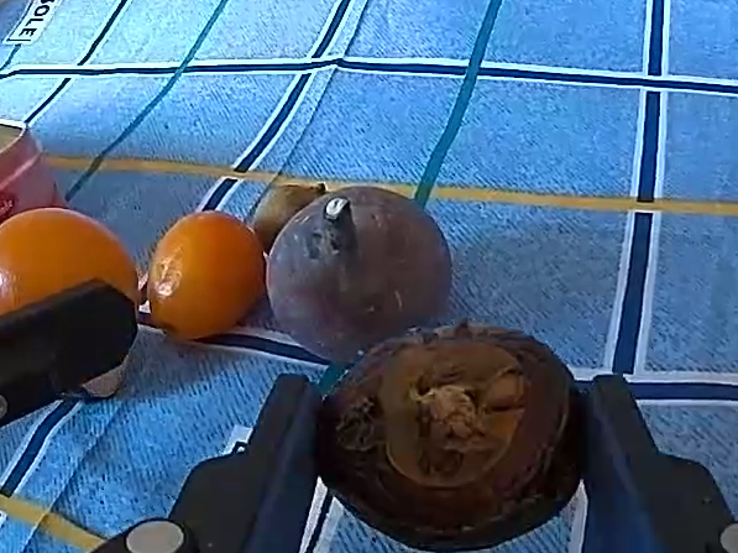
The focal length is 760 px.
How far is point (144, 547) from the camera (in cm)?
7.3
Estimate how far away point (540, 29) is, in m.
0.340
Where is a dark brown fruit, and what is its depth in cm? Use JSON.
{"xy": [451, 431], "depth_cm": 10.5}
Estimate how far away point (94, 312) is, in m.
0.134
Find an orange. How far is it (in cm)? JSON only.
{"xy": [204, 281], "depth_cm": 21.1}
